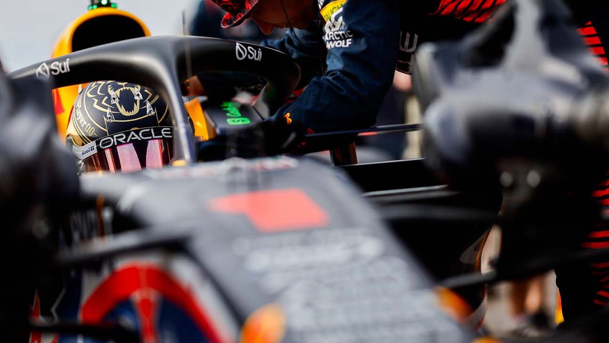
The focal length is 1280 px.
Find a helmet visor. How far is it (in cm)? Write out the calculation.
Location: (128, 155)
Edge pixels: (79, 162), (172, 148)
Apparent size = sqrt((172 - 79)^2 + (162 - 148)^2) = 94 px
Actual size: about 21.9 cm
Depth = focal length * actual size / apparent size = 1280 * 21.9 / 94 = 298.2 cm
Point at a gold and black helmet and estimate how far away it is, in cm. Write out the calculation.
Location: (119, 128)
Edge pixels: (69, 120), (172, 135)
Apparent size = sqrt((172 - 69)^2 + (135 - 120)^2) = 104 px
Actual size: about 25.2 cm
Depth = focal length * actual size / apparent size = 1280 * 25.2 / 104 = 310.2 cm
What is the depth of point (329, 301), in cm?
187.6
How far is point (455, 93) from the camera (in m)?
2.089
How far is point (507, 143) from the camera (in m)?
2.046
